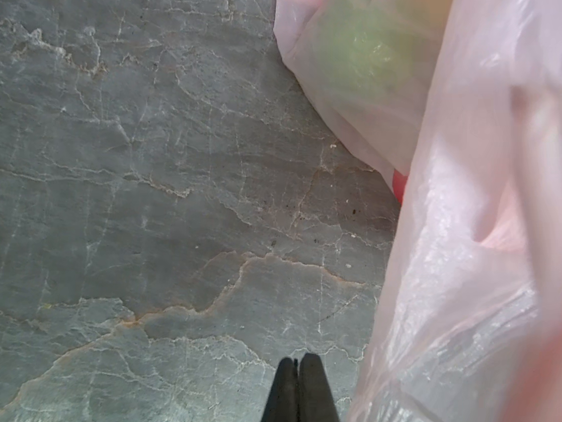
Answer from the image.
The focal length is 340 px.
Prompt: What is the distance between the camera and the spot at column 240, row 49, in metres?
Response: 0.220 m.

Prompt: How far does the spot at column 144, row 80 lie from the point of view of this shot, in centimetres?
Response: 19.9 cm.

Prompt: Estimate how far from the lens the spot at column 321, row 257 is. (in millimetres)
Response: 217 mm.

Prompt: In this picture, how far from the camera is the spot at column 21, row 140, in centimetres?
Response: 17.6 cm.

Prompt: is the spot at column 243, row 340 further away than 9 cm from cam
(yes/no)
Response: Yes.

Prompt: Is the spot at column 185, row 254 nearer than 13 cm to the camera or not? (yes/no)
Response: No.

